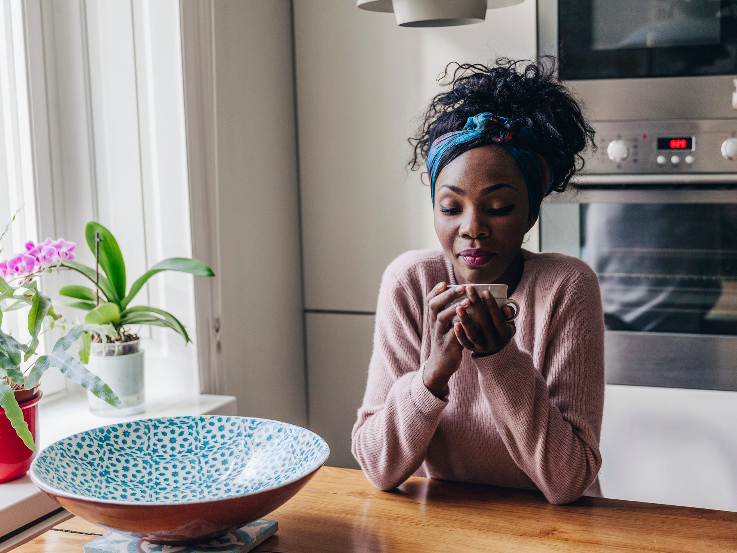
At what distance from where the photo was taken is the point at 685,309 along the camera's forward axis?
67.5 inches

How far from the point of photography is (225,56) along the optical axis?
5.36 ft

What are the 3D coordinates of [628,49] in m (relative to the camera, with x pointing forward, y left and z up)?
(1.69, -0.59, 0.52)

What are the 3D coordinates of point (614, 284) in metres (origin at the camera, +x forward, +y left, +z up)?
(1.75, -0.58, -0.02)

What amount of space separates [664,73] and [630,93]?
0.09 m

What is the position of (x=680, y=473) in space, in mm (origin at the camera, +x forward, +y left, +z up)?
(1711, -720, -456)

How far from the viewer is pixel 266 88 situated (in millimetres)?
1811

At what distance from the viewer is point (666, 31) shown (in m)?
1.67

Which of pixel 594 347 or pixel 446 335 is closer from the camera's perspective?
pixel 446 335

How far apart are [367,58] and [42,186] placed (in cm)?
84

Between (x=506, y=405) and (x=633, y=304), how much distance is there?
902 millimetres

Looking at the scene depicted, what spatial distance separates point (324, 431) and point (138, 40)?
1.09 metres

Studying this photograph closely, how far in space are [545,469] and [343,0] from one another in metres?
1.35

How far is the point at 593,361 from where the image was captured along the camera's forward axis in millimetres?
1085

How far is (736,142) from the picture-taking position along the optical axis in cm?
163

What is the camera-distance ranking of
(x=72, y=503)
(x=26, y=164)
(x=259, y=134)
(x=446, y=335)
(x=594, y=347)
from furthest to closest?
(x=259, y=134) > (x=26, y=164) > (x=594, y=347) > (x=446, y=335) > (x=72, y=503)

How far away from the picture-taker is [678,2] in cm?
165

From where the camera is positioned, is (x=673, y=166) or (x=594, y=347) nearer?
(x=594, y=347)

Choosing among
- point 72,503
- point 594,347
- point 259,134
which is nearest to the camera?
point 72,503

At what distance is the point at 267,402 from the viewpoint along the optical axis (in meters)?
1.84

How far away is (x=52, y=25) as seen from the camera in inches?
59.7

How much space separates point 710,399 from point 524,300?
0.80 m
